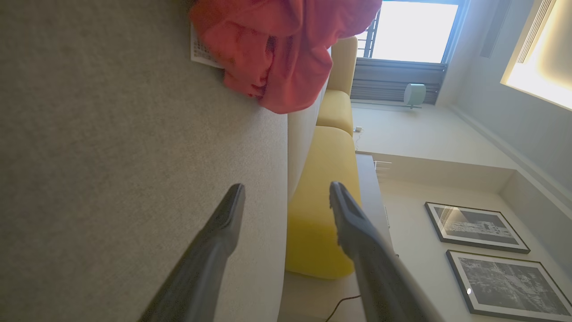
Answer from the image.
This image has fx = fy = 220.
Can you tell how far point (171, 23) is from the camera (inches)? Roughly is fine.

5 in, roughly.

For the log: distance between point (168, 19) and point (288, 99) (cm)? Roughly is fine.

~10 cm

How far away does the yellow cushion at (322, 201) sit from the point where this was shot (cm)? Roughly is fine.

101 cm from the camera.

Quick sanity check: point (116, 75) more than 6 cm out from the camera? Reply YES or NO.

YES

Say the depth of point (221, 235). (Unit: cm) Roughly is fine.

It's 8 cm away.

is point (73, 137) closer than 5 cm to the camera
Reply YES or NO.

NO

